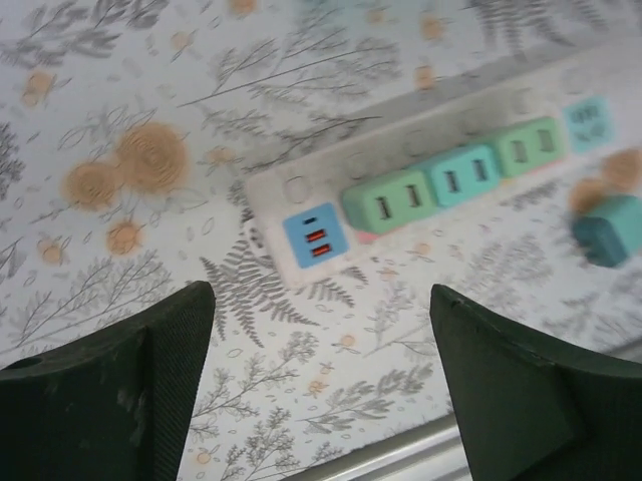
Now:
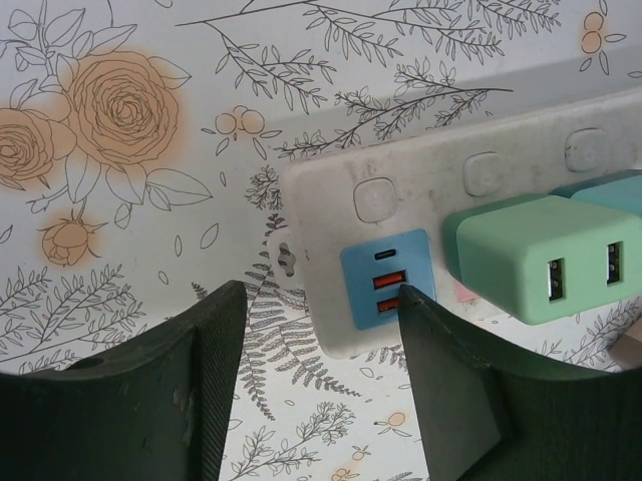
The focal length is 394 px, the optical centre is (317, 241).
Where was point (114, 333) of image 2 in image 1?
[154, 294]
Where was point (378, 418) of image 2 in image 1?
[334, 341]
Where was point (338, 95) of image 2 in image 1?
[275, 133]
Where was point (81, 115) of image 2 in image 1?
[128, 163]
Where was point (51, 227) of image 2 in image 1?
[113, 231]
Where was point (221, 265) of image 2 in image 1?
[217, 243]
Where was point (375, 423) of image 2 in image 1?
[333, 345]
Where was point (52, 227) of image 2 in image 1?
[114, 230]
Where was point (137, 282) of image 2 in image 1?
[167, 259]
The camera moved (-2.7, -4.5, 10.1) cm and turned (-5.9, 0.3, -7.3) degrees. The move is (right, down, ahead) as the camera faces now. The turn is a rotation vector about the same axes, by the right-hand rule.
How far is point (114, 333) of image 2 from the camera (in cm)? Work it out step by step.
Match in image 1: (154, 294)
Lens distortion: small
With the camera's turn undone = (154, 294) rotated by (5.9, -0.3, 7.3) degrees = (150, 232)
Parallax in y = 232 - 333 = -101 px
Pixels from centre = 232 - 241 = -9 px
Depth = (focal length × move down - pixels from centre × move ahead) / parallax = (394 × (-4.5) - (-9) × 10.1) / (-101) = (-1773 - (-90.9)) / (-101) = -1682.1 / (-101) = 16.7 cm
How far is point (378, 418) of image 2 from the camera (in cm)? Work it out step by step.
Match in image 1: (334, 341)
Lens distortion: small
With the camera's turn undone = (334, 341) rotated by (5.9, -0.3, 7.3) degrees = (322, 300)
Parallax in y = 300 - 418 = -118 px
Pixels from centre = 300 - 241 = 59 px
Depth = (focal length × move down - pixels from centre × move ahead) / parallax = (394 × (-4.5) - 59 × 10.1) / (-118) = (-1773 - 595.9) / (-118) = -2368.9 / (-118) = 20.1 cm
